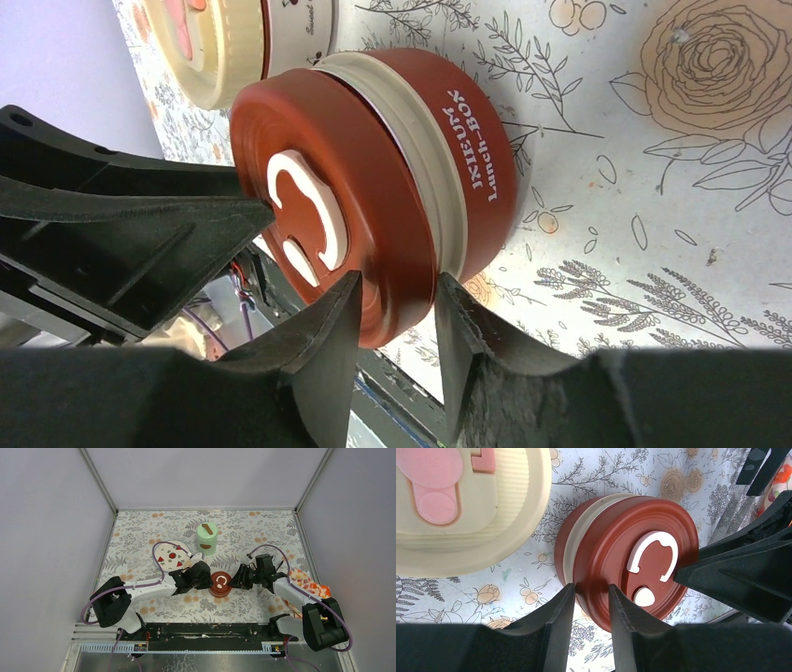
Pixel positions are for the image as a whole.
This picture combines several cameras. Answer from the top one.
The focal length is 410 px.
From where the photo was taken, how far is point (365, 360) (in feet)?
1.164

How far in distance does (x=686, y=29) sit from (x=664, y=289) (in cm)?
8.3

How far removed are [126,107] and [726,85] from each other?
789mm

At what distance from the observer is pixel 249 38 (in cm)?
18.9

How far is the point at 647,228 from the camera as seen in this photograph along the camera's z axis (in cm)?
13.6

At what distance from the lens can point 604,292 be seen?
158 millimetres

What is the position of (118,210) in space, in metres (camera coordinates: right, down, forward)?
(-0.113, -0.007, 0.161)

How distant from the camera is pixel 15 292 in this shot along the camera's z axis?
15.8 cm

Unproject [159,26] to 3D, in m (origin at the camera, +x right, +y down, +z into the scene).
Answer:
(-0.144, -0.121, 0.240)

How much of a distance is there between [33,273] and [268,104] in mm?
113

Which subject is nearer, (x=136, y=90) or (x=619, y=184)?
(x=619, y=184)

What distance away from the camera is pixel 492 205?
15.1 cm

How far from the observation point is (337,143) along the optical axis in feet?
0.415

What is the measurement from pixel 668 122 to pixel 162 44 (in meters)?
0.273

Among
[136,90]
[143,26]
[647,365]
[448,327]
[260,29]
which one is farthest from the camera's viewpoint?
[136,90]

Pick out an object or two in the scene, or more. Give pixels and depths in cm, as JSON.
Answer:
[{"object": "dark-red bowl", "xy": [485, 177], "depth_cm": 14.6}]

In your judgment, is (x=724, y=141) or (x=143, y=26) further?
(x=143, y=26)

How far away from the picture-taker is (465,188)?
0.142 metres
